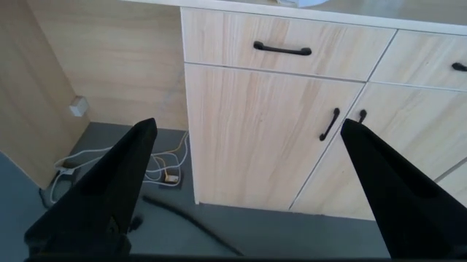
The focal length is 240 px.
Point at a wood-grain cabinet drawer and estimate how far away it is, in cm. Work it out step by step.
Position in the image: (221, 33)
Edges: (183, 34), (380, 55)
Size in the image = √((380 − 183)² + (55 − 34)²) = 198 px
Physical size ≈ 43.7 cm
Distance from the camera = focal length × physical size / size in the image = 240 × 43.7 / 198 = 53.0 cm
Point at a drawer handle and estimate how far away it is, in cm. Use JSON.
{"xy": [305, 52], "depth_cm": 53.2}
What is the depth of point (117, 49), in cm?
107.4
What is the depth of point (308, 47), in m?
0.535
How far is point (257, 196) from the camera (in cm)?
107.0
